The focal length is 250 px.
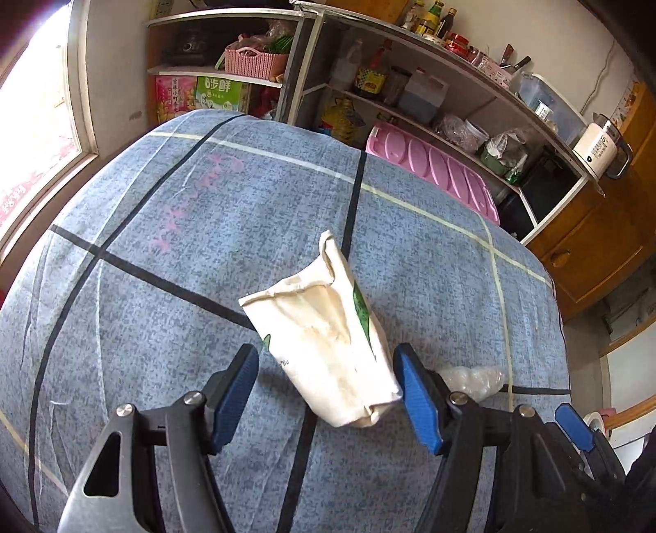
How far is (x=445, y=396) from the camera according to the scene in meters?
0.07

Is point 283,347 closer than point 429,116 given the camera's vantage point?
Yes

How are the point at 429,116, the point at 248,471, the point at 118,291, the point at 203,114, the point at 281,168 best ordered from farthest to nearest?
the point at 429,116, the point at 203,114, the point at 281,168, the point at 118,291, the point at 248,471

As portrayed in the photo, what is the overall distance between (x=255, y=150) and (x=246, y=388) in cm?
20.7

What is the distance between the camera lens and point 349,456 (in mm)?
109

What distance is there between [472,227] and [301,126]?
890 millimetres

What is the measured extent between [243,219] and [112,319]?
0.11m

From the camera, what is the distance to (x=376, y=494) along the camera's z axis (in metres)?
0.10

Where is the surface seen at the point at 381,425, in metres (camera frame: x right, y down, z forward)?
(0.032, 0.080, 0.121)

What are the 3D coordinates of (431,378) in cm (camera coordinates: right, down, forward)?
(4.2, 3.7, 8.7)

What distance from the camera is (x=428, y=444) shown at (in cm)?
6.6

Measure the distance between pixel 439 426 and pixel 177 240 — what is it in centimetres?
17.1

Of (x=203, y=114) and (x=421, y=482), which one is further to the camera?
(x=203, y=114)

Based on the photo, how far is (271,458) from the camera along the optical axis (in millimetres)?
99

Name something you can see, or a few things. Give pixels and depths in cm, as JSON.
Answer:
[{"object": "crumpled cream carton", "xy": [328, 340], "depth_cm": 11.9}, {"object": "blue checked cloth", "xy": [172, 230], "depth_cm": 14.7}]

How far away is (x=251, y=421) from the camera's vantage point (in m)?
0.11

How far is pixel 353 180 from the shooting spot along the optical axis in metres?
0.22

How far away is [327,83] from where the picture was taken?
0.78m
